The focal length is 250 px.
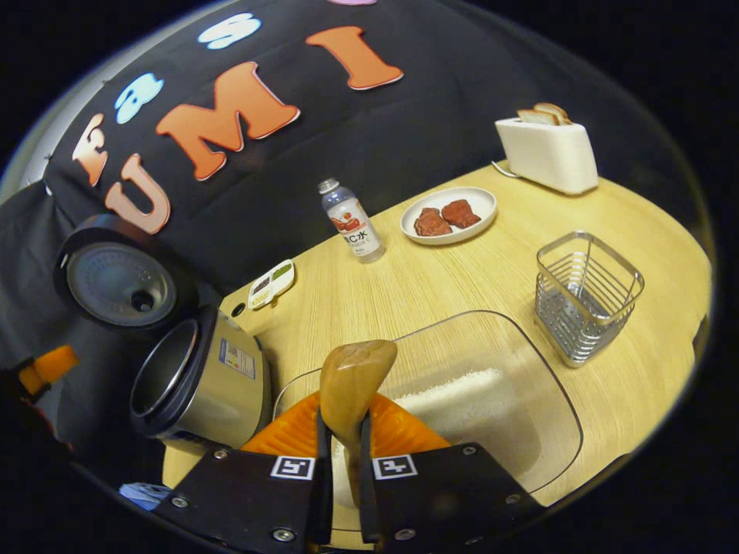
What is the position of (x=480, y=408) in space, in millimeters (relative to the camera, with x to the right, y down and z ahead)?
(113, 143, 190)

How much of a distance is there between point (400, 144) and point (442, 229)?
362mm

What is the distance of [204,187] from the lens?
22.25 inches

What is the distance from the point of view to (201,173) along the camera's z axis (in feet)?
1.751

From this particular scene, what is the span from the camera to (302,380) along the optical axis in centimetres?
31.7

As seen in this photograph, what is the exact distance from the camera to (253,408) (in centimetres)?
23.1

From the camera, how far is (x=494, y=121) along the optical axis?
55.2cm

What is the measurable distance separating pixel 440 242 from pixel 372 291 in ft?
0.504

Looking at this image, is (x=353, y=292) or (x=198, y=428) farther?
(x=353, y=292)

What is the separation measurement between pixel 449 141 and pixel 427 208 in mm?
306

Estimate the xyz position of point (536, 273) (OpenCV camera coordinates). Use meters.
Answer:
(0.229, -0.006, 0.278)

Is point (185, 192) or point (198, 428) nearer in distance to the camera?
point (198, 428)

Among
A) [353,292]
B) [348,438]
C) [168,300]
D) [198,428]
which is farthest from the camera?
[353,292]

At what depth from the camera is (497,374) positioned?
0.211 metres

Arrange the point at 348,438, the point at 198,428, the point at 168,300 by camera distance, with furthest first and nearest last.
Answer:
1. the point at 168,300
2. the point at 198,428
3. the point at 348,438

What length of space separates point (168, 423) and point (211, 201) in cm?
69.0

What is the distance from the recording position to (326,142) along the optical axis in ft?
1.855

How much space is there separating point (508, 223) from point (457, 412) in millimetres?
359

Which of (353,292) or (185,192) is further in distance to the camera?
(185,192)

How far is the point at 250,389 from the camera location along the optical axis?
9.66 inches

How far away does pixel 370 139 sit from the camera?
58.0cm

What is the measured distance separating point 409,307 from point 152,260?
1.204 ft

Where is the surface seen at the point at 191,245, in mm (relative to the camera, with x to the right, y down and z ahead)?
(-604, -129, 677)
